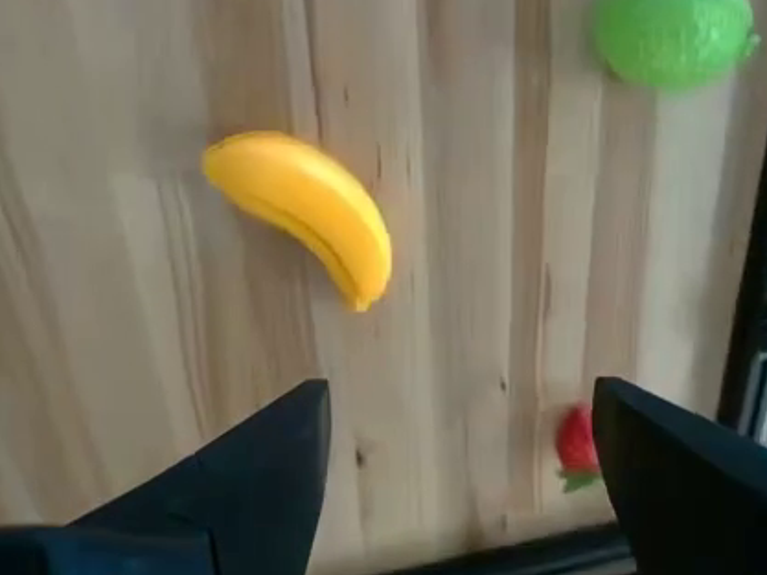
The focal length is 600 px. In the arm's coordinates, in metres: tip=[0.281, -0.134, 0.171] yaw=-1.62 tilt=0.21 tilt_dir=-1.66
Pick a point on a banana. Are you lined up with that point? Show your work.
Banana: pixel (304, 212)
Where the gripper would land: (353, 215)
Gap right in the image ~ -0.021 m
Gap up in the image ~ 0.002 m
Image right, in the arm's axes = (cos(yaw), sin(yaw)) = (cos(-1.62), sin(-1.62)) = (-0.049, -0.999)
Image up, in the arm's axes = (-sin(yaw), cos(yaw)) = (0.999, -0.049)
Move = gap right * image right + gap up * image up = -0.021 * (-0.049, -0.999) + 0.002 * (0.999, -0.049) = (0.003, 0.021) m
Goal = tip + move = (0.281, -0.134) + (0.003, 0.021) = (0.284, -0.113) m
Length of the move = sqrt(0.003**2 + 0.021**2) = 0.021 m
Lined up (within 0.02 m)? 0.021 >= 0.02, so no
